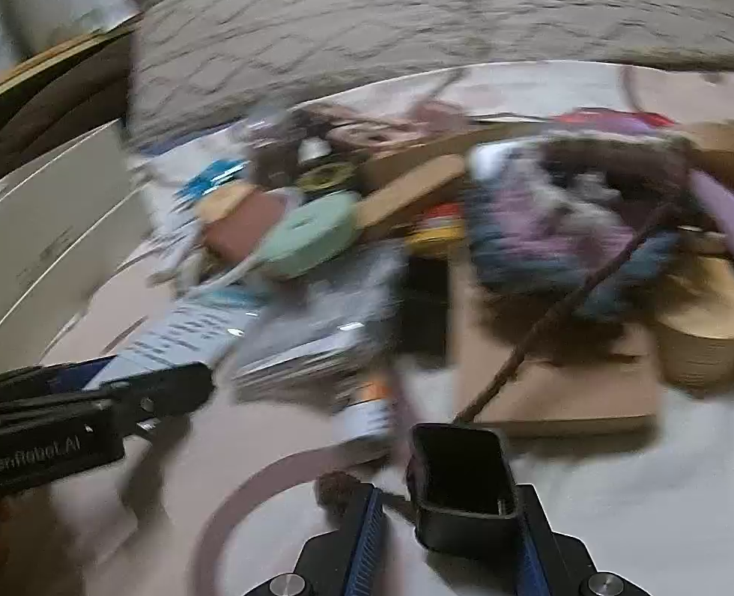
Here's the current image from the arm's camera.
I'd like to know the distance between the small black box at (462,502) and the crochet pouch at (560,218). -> Around 8.5 cm.
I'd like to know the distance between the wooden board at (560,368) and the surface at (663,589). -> Around 7.0 cm.
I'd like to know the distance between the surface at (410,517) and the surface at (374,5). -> Around 75.9 cm.
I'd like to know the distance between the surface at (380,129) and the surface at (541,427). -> Around 20.9 cm.
